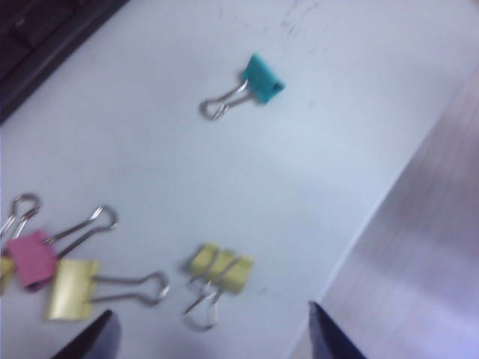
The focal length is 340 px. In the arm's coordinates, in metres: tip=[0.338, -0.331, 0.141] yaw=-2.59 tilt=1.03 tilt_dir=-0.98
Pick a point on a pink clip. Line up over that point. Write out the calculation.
Pink clip: at (32, 258)
Spot straight below the gripper: (231, 338)
Offset right in the image ~ -0.091 m
Offset up in the image ~ 0.030 m
Image right, in the arm's axes = (cos(yaw), sin(yaw)) = (cos(-2.59), sin(-2.59)) = (-0.852, -0.524)
Image up, in the arm's axes = (-sin(yaw), cos(yaw)) = (0.524, -0.852)
Move = offset right * image right + offset up * image up = -0.091 * (-0.852, -0.524) + 0.030 * (0.524, -0.852) = (0.093, 0.022) m
New position = tip + move = (0.338, -0.331) + (0.093, 0.022) = (0.431, -0.309) m
Length of the move = sqrt(0.093**2 + 0.022**2) = 0.096 m
Already lined up (within 0.02 m)? 0.096 >= 0.02, so no
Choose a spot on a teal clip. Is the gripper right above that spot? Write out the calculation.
Teal clip: at (263, 78)
Spot straight below the gripper: (231, 338)
Offset right in the image ~ 0.014 m
Offset up in the image ~ 0.137 m
Image right, in the arm's axes = (cos(yaw), sin(yaw)) = (cos(-2.59), sin(-2.59)) = (-0.852, -0.524)
Image up, in the arm's axes = (-sin(yaw), cos(yaw)) = (0.524, -0.852)
Move = offset right * image right + offset up * image up = 0.014 * (-0.852, -0.524) + 0.137 * (0.524, -0.852) = (0.060, -0.124) m
New position = tip + move = (0.338, -0.331) + (0.060, -0.124) = (0.398, -0.455) m
Length of the move = sqrt(0.060**2 + (-0.124)**2) = 0.138 m
Lined up (within 0.02 m)? 0.138 >= 0.02, so no
